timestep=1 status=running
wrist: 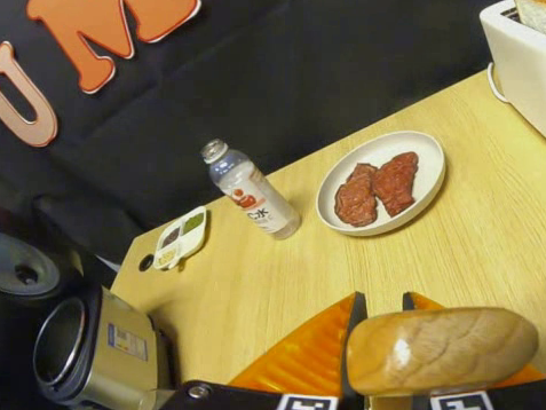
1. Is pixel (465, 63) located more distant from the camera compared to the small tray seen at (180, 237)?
No
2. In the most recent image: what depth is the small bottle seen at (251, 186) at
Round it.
53 centimeters
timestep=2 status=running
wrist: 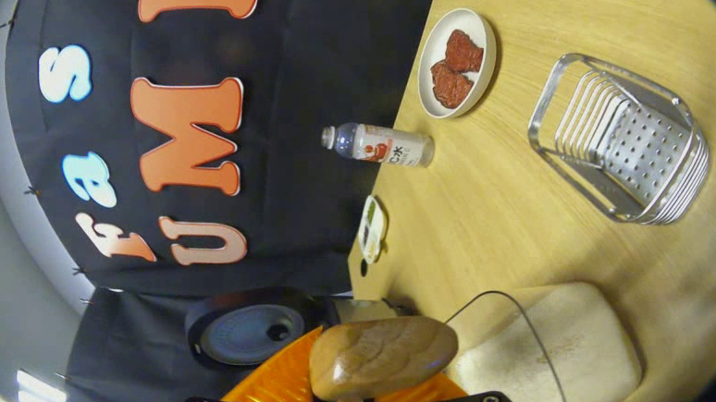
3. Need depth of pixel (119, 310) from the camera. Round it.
96 centimeters
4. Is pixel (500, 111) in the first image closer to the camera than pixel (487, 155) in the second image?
No
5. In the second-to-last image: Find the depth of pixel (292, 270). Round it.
52 centimeters
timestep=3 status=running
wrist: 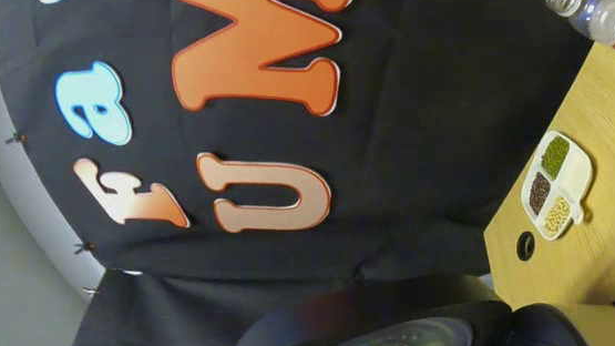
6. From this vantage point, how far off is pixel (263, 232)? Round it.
88 centimeters
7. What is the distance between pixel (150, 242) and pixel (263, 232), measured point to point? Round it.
36 centimeters
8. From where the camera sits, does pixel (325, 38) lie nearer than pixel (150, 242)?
Yes
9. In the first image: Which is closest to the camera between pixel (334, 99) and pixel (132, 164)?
Pixel (334, 99)
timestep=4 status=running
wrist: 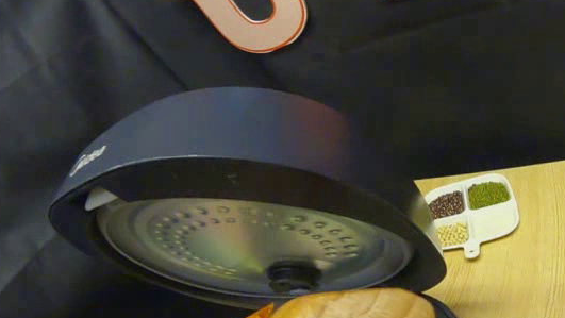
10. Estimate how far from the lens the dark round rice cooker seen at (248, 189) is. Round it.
10 centimeters
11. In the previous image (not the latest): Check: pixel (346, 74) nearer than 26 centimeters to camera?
No
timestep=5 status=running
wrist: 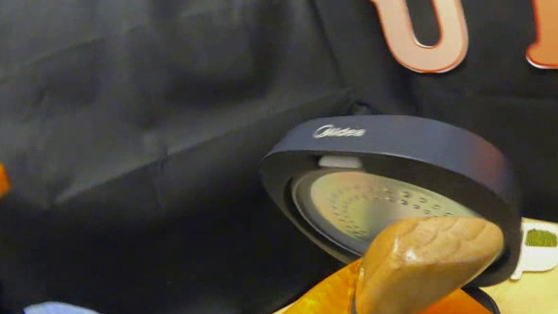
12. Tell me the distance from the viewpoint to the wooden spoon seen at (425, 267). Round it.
7 centimeters
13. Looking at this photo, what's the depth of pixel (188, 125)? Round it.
91 centimeters
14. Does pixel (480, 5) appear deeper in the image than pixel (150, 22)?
No
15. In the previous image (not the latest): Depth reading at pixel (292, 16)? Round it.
61 centimeters
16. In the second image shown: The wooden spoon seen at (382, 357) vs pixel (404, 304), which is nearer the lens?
The wooden spoon seen at (382, 357)
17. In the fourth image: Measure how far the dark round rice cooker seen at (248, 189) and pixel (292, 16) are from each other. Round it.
61 centimeters
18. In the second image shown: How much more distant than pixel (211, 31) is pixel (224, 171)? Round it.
24 centimeters
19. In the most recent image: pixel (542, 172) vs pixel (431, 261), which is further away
Pixel (542, 172)
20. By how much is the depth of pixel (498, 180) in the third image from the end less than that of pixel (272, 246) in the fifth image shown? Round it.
39 centimeters
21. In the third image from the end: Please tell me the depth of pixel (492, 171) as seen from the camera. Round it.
66 centimeters
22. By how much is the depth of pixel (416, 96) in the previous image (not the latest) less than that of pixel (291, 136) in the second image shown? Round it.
14 centimeters
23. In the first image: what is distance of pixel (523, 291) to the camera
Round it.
28 centimeters
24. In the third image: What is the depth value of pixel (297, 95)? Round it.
62 centimeters
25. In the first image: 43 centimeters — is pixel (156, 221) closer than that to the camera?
No
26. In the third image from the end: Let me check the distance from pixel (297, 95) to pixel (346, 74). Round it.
9 centimeters
